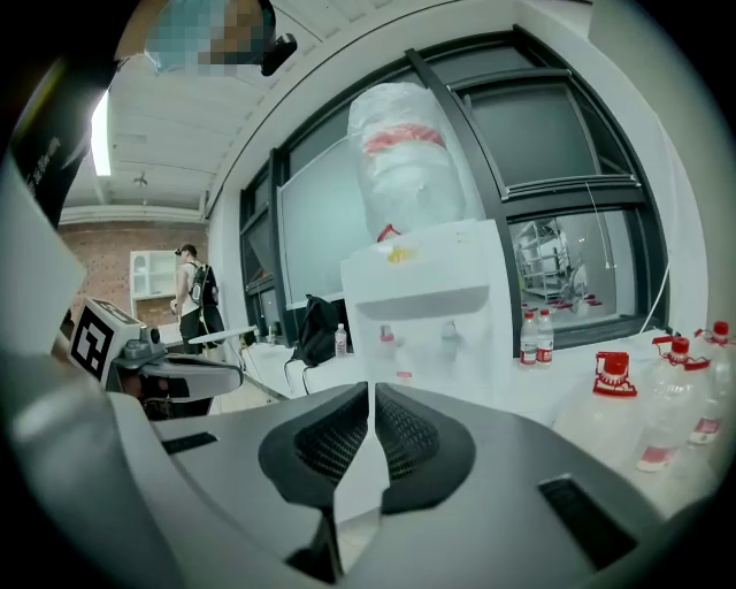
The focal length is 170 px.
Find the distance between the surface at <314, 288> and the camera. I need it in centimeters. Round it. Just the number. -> 141
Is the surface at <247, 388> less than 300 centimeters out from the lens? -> yes
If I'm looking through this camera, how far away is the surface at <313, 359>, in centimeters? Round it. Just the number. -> 101
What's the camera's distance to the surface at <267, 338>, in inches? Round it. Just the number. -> 74
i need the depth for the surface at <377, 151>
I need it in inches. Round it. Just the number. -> 12
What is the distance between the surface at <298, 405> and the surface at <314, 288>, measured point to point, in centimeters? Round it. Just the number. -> 141
